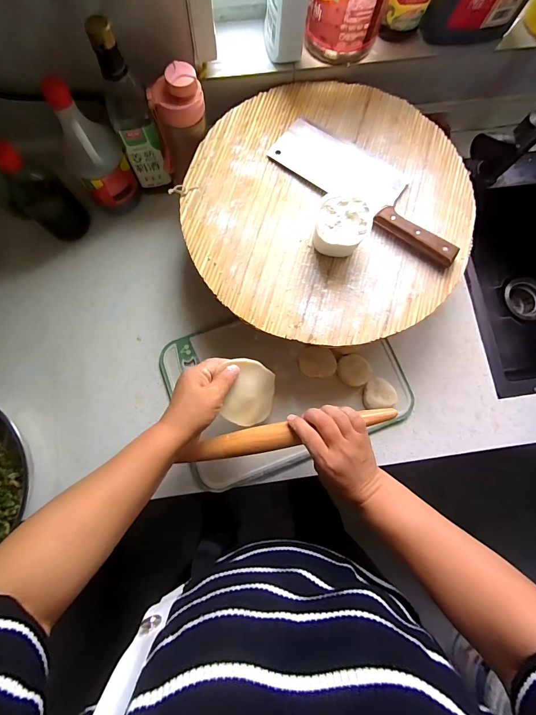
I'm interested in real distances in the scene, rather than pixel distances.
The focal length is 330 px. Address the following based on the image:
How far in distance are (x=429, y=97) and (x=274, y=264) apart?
470mm

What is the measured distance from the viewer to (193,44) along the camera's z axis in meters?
0.424

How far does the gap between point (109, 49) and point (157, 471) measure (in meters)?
0.497

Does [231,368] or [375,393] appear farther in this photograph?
[375,393]

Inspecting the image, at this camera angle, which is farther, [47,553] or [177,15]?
[177,15]

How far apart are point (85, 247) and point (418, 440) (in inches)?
27.40

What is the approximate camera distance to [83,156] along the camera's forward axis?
0.451 m

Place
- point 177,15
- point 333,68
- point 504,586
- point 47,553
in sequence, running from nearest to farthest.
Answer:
1. point 47,553
2. point 504,586
3. point 177,15
4. point 333,68

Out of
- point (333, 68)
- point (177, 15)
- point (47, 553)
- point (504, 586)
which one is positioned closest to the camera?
point (47, 553)

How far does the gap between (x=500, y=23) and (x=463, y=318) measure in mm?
470

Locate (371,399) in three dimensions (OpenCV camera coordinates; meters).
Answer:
(0.168, 0.064, 0.557)

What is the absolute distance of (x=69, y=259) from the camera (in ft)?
1.944

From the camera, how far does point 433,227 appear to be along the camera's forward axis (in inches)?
19.44

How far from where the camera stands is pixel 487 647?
1.109 feet

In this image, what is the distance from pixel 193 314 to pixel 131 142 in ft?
0.933

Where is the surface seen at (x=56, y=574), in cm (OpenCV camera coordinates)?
(-18.6, 18.8, 29.6)

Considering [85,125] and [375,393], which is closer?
[85,125]

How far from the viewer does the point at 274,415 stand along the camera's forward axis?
0.563 meters

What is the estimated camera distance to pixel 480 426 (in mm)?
597

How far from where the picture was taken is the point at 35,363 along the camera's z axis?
56.7 cm

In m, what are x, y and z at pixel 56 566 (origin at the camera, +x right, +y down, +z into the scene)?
(-0.186, 0.182, 0.296)

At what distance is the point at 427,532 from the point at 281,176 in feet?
1.666

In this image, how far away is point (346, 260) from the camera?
478 mm
